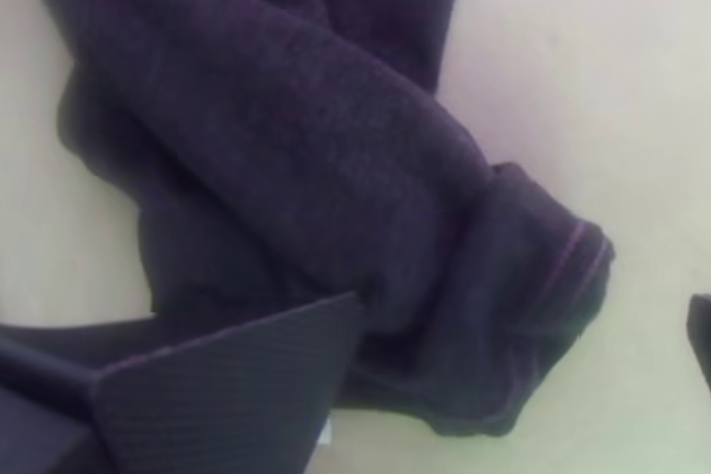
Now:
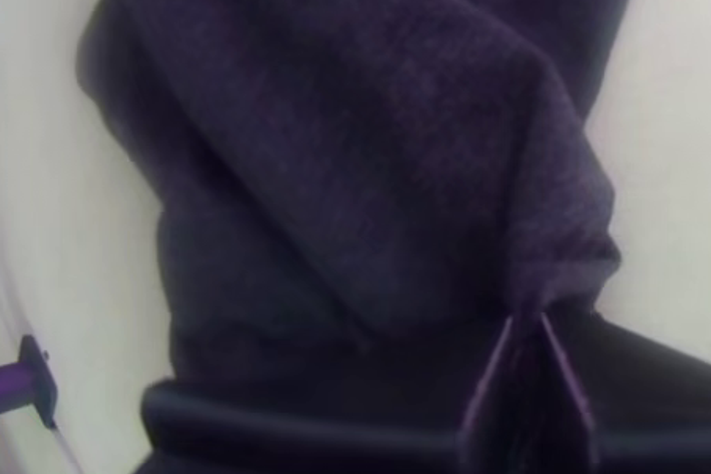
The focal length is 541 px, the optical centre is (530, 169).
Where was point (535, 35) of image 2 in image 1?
[389, 47]
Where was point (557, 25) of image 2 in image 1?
[402, 38]
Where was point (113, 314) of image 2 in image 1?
hidden
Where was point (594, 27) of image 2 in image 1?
[426, 34]
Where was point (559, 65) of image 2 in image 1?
[406, 64]
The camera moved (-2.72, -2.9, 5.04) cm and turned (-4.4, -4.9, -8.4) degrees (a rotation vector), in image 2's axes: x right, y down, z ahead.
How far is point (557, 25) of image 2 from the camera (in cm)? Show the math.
Match in image 1: (402, 38)
Lens distortion: small
With the camera's turn undone = (402, 38) rotated by (4.4, 4.9, 8.4) degrees = (471, -19)
Disparity in x = 471 − 557 = -86 px
Pixels from centre = 471 − 530 = -59 px
Depth = (focal length × move right − pixels from centre × move ahead) ÷ disparity = (541 × (-2.72) − (-59) × 5.04) ÷ (-86) = (-1471.52 − (-297.36)) ÷ (-86) = -1174.16 ÷ (-86) = 13.7 cm
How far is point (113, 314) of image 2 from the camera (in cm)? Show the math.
Match in image 1: hidden, so can't triangulate
Depth ≈ 18.0 cm
